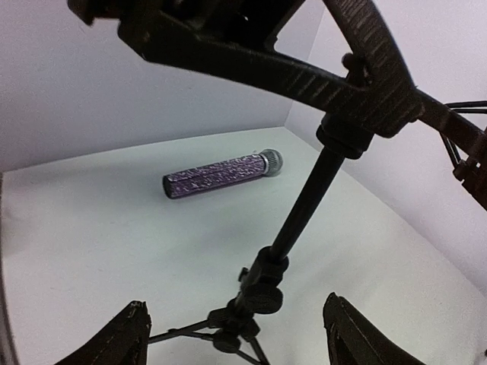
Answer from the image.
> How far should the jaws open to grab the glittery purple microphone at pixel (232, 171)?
4.1 cm
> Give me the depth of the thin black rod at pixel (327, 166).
10.5 cm
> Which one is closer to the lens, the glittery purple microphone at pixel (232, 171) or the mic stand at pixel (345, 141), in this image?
the mic stand
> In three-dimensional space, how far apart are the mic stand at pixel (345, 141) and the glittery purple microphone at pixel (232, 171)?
35.9 cm
